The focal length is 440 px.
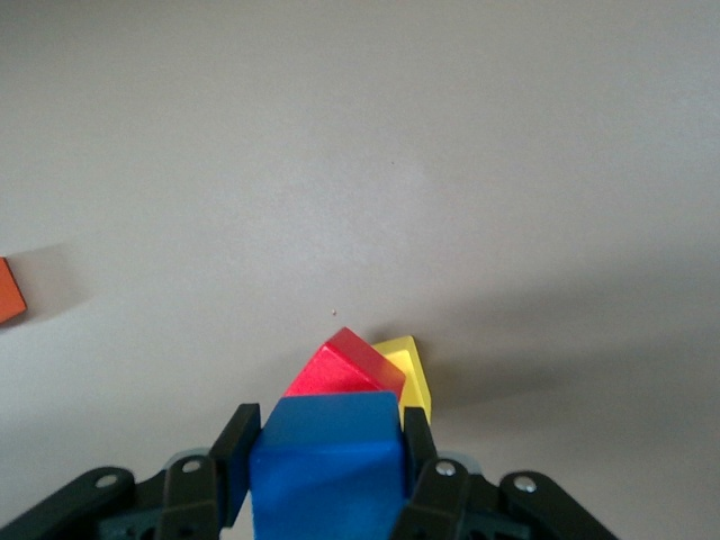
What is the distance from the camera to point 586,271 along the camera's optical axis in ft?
0.95

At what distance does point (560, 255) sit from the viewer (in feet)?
0.96

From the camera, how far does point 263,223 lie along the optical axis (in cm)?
32.5

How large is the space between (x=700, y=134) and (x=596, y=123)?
63 millimetres

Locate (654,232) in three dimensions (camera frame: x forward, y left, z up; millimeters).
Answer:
(282, -190, 26)

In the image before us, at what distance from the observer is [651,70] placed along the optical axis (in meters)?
0.28

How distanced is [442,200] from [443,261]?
4.2cm

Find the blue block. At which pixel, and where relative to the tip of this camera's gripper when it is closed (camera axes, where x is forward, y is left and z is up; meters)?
(329, 470), offset (-0.030, 0.000, -0.002)

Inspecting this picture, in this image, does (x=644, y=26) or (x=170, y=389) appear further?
(x=170, y=389)

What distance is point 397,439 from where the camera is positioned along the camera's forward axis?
139mm

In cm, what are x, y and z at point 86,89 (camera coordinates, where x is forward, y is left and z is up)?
(34.4, 22.1, 14.5)

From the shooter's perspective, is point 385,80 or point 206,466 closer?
point 206,466

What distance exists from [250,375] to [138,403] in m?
0.10

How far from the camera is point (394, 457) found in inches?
5.25

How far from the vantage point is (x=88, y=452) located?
0.36 metres

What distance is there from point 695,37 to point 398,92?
0.621ft

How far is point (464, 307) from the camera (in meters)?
0.30
